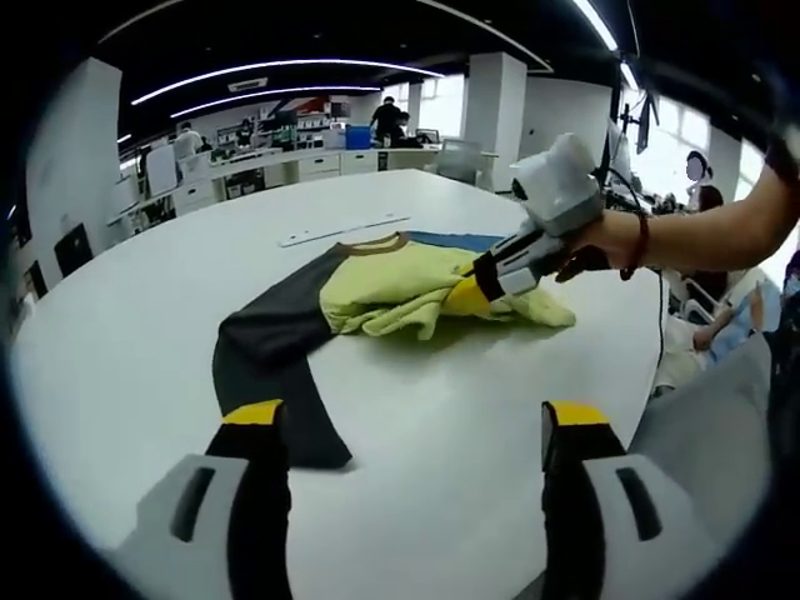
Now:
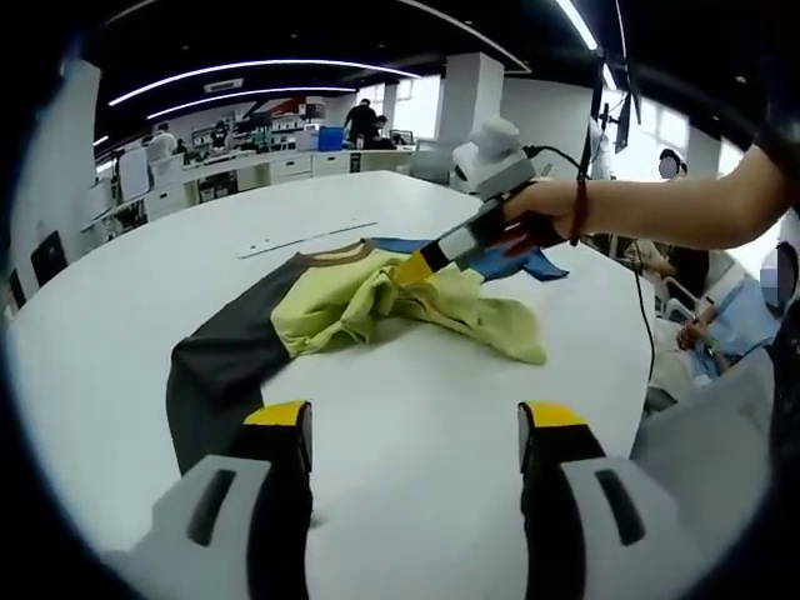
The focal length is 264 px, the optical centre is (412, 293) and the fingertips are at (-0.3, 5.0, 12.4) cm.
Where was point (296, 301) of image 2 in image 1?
[340, 284]
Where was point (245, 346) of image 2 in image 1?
[289, 321]
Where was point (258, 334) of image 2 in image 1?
[302, 310]
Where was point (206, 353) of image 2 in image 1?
[252, 326]
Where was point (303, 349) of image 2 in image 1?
[343, 326]
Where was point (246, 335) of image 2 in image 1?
[292, 311]
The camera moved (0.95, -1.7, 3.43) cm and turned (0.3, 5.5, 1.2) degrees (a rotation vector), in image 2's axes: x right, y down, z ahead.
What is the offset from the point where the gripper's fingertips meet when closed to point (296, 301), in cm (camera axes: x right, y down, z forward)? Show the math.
Match in image 1: (340, 284)
Lens distortion: too large to triangulate
Depth by eye ≈ 29.2 cm
Right of the camera ≈ -13.6 cm
Down from the camera ≈ 1.0 cm
Offset = (right, down, depth) - fingertips = (-13.6, 1.0, 29.2) - (-0.3, 5.0, 12.4) = (-13.3, -4.0, 16.8) cm
Is that point where the fingertips would close? no
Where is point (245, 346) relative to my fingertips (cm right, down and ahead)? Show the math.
Match in image 1: (289, 321)
Lens distortion: too large to triangulate
Depth by eye ≈ 22.0 cm
Right of the camera ≈ -16.5 cm
Down from the camera ≈ 5.3 cm
Offset = (right, down, depth) - fingertips = (-16.5, 5.3, 22.0) - (-0.3, 5.0, 12.4) = (-16.2, 0.3, 9.6) cm
Is that point where the fingertips would close? no
